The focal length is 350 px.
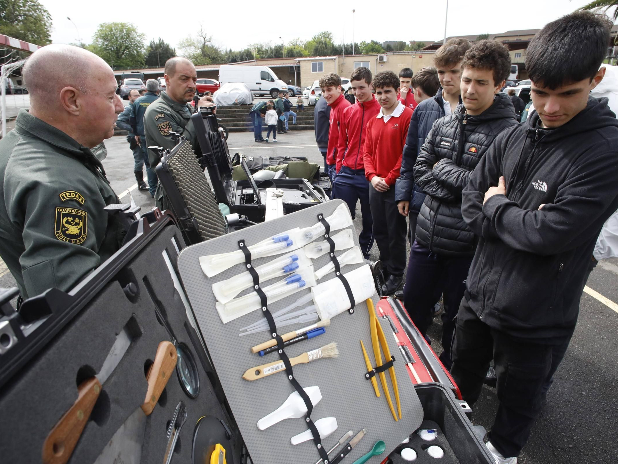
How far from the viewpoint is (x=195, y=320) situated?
1.03 meters

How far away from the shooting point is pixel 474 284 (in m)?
1.65

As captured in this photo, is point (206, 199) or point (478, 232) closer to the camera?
point (478, 232)

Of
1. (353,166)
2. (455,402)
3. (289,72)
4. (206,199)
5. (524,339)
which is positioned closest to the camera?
(455,402)

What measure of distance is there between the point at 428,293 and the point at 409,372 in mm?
930

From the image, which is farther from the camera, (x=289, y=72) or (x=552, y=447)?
(x=289, y=72)

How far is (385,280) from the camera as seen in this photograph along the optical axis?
3.53 metres

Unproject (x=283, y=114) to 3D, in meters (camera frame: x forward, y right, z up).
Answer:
(14.79, -1.06, 4.94)

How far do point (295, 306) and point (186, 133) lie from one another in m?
2.49

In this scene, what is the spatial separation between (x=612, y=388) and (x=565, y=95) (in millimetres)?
2156

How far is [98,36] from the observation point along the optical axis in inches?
2275

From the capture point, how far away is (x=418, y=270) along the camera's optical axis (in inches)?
91.3

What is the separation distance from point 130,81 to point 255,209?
26.4 metres

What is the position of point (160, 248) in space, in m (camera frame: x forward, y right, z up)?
(1.05, -0.45, -0.05)

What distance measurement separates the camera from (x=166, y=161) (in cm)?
140

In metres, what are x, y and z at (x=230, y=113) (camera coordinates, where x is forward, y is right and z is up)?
(16.30, -3.65, 5.49)

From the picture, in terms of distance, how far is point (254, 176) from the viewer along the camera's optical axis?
363 centimetres

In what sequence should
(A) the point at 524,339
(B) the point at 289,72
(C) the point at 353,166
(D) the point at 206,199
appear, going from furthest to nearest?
(B) the point at 289,72
(C) the point at 353,166
(D) the point at 206,199
(A) the point at 524,339

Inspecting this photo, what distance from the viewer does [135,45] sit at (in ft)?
192

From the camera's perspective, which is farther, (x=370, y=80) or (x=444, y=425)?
(x=370, y=80)

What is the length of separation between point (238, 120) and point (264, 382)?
1629cm

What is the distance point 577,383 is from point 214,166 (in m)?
2.86

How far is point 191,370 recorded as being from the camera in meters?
1.02
